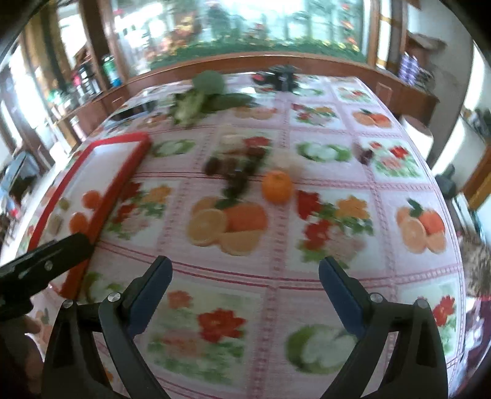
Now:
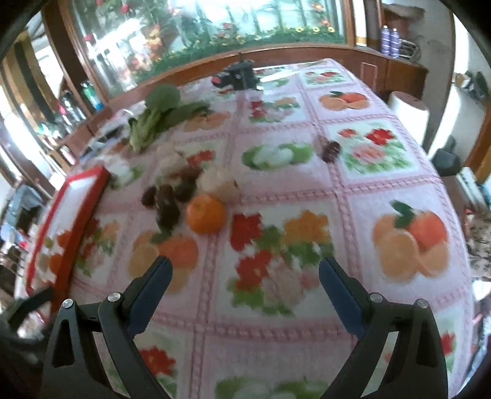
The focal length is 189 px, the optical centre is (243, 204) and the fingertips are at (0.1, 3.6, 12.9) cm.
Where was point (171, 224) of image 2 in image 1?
[236, 193]
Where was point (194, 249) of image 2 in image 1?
[264, 215]
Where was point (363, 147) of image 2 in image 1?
[387, 158]
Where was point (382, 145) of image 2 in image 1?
[401, 158]
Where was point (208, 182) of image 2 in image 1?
[283, 161]
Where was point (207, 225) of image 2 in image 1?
[279, 196]
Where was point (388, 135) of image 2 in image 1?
[405, 152]
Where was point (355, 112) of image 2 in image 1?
[381, 130]
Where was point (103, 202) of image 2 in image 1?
[144, 168]
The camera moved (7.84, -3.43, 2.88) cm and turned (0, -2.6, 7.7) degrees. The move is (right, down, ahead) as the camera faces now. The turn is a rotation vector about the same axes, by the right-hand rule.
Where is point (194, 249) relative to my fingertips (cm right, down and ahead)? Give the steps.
In image 1: (264, 215)
Lens distortion: small
Corrected for the turn = (264, 215) rotated by (0, 2.6, -7.7) degrees = (274, 212)
Parallax in x = 274 - 194 = 80 px
Pixels from centre = 274 - 243 = 31 px
Depth = (focal length × move right - pixels from centre × move ahead) / parallax = (189 × 7.84 - 31 × 2.88) / 80 = (1481.76 - 89.28) / 80 = 1392.48 / 80 = 17.4 cm
Right of the camera ≈ -4.8 cm
Down from the camera ≈ 4.3 cm
Offset = (right, down, depth) - fingertips = (-4.8, 4.3, 17.4) - (0.1, 3.6, 12.9) = (-4.9, 0.7, 4.5) cm
Is that point where the fingertips would close? no
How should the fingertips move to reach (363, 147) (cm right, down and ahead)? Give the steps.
In image 1: (387, 158)
Lens distortion: too large to triangulate
Depth by eye ≈ 18.4 cm
Right of the camera ≈ 14.1 cm
Down from the camera ≈ -6.7 cm
Offset = (right, down, depth) - fingertips = (14.1, -6.7, 18.4) - (0.1, 3.6, 12.9) = (14.0, -10.3, 5.5) cm
Is that point where the fingertips would close? no
